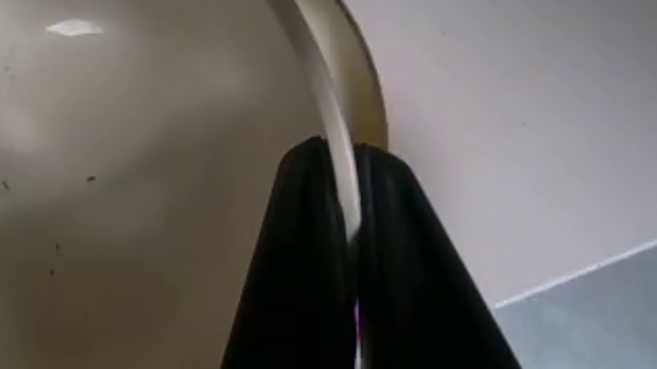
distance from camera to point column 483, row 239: 21 centimeters
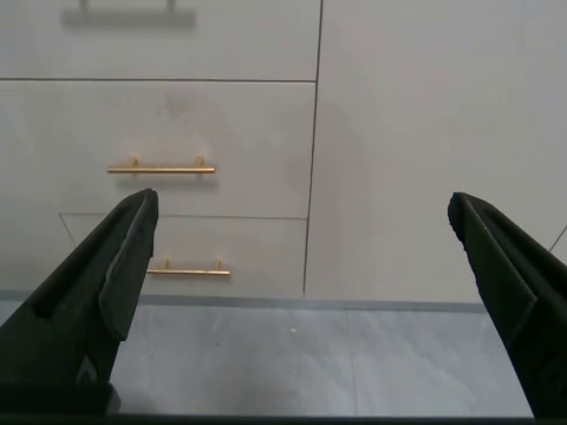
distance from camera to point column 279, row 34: 44 centimeters
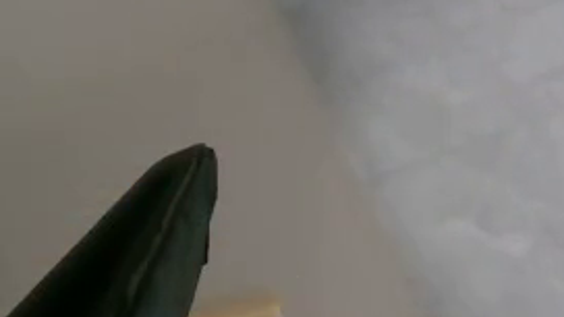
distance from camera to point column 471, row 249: 73 centimeters
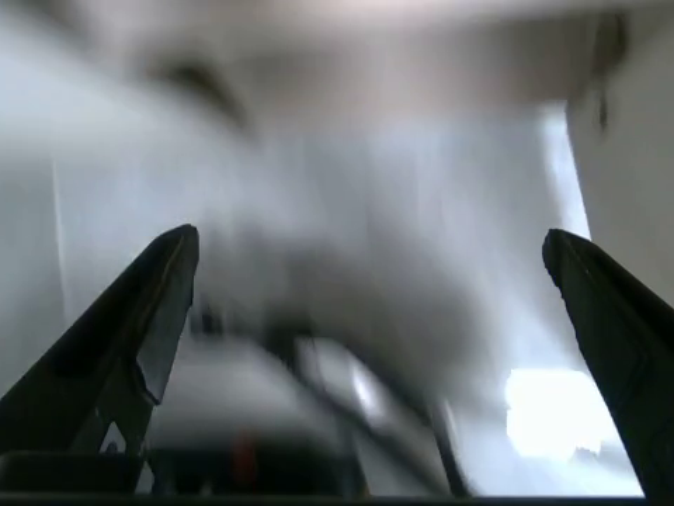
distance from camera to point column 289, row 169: 73 centimeters
